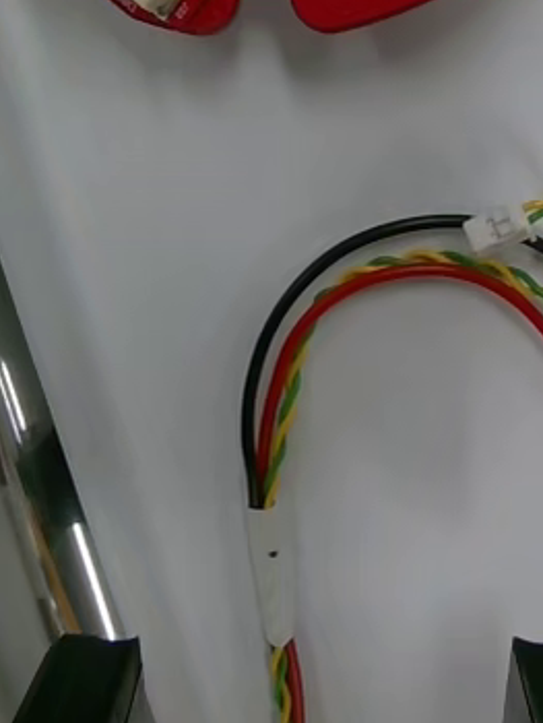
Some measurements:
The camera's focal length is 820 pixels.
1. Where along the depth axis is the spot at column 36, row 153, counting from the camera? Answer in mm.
117 millimetres
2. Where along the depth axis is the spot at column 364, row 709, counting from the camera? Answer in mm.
142 millimetres
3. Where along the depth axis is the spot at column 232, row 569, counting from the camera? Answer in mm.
136 millimetres
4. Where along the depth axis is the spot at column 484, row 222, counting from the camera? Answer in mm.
113 millimetres
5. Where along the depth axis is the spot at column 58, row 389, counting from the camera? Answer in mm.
129 millimetres
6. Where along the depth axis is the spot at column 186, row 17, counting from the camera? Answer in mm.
97 millimetres
